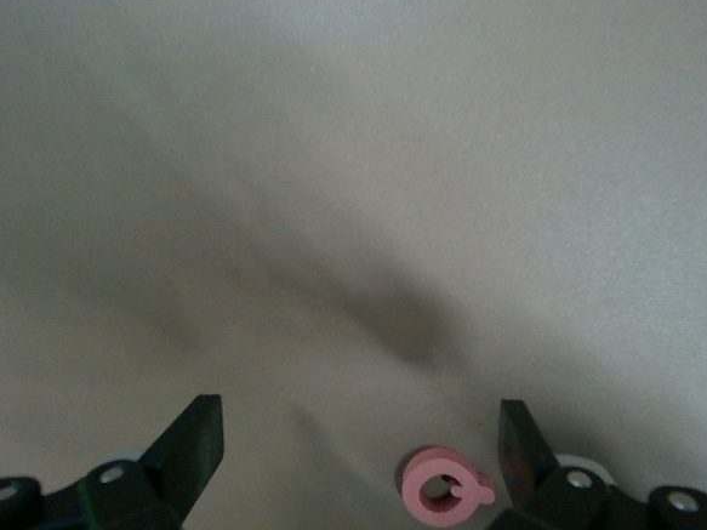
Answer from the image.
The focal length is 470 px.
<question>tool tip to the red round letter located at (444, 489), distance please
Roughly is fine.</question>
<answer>7cm</answer>
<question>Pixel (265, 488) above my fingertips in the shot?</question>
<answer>no</answer>
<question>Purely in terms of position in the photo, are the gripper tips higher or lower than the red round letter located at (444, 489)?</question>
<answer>higher</answer>
